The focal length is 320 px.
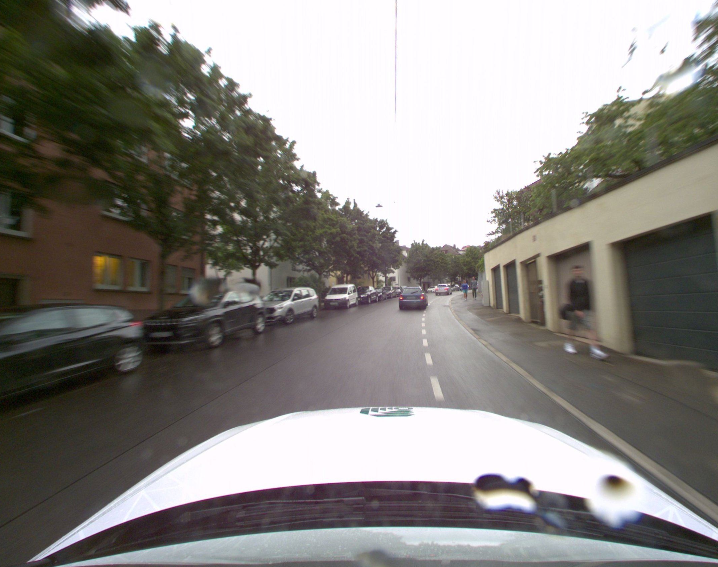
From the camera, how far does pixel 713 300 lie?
4360 millimetres

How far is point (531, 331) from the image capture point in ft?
30.2

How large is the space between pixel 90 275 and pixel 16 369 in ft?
31.6

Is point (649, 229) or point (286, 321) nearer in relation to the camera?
point (649, 229)

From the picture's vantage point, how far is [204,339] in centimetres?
900

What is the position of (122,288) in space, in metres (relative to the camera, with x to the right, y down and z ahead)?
(-9.70, 0.22, 14.13)

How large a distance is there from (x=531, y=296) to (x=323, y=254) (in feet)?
56.0

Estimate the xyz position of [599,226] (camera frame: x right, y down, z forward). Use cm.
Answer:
(518, -121, 661)

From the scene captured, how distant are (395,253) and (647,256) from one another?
114 feet

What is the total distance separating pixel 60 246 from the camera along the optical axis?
466 inches

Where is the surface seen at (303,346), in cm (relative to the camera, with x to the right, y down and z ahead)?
(-139, 159, 840)

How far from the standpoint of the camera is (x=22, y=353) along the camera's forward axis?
16.1ft

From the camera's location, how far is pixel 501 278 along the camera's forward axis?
1538 centimetres

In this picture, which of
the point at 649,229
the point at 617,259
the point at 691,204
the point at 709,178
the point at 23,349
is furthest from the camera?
the point at 617,259

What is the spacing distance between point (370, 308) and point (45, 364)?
17.0 meters

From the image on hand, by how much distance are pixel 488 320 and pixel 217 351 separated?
9555mm

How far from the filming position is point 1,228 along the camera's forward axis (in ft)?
34.1

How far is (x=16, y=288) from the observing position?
10.7 m

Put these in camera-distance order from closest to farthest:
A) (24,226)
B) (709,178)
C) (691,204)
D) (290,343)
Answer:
(709,178), (691,204), (290,343), (24,226)

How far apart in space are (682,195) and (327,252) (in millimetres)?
20956

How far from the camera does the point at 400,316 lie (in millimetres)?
15715

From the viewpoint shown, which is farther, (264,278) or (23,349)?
(264,278)

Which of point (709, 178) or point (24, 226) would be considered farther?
point (24, 226)
